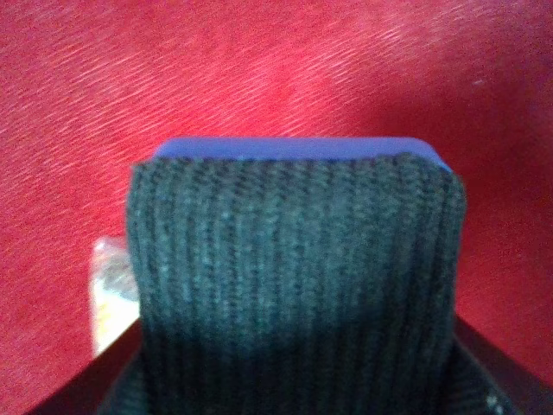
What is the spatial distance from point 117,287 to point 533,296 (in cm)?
21.5

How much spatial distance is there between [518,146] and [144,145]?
17.9cm

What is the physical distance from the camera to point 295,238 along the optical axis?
0.250 ft

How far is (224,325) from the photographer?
0.081 m

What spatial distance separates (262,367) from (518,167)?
0.219 metres

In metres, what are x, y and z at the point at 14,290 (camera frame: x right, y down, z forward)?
(-0.126, 0.038, 0.250)

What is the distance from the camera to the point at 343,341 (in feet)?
0.270

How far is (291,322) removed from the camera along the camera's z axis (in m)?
0.081

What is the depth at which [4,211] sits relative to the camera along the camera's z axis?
0.784ft

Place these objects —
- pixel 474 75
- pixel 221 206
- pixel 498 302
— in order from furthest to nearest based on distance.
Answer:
pixel 498 302 > pixel 474 75 > pixel 221 206

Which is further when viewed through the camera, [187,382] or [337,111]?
[337,111]

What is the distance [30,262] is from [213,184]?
0.203 m

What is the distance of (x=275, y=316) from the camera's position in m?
0.081

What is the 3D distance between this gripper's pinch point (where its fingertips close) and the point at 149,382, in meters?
0.038

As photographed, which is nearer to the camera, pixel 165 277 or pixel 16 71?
pixel 165 277

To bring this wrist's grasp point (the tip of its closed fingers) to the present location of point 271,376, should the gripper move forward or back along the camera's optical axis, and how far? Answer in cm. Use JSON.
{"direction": "back", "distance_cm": 3.9}

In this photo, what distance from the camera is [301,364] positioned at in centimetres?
8.4

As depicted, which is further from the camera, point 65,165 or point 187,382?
point 65,165

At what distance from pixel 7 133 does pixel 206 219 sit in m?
0.192

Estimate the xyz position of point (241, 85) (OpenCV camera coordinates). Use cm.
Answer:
(-1.8, -5.6, 23.4)

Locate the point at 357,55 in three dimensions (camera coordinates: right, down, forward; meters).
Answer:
(0.034, -0.069, 0.236)

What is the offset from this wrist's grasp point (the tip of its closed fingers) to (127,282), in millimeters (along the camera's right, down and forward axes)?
(-70, 1, 104)

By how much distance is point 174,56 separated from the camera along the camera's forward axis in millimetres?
228

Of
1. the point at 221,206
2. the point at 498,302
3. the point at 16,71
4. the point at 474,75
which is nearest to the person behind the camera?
the point at 221,206

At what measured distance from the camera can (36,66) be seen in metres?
0.223

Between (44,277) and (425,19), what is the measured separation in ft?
0.695

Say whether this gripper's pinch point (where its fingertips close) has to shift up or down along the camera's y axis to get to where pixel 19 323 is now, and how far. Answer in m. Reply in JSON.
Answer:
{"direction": "down", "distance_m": 0.025}
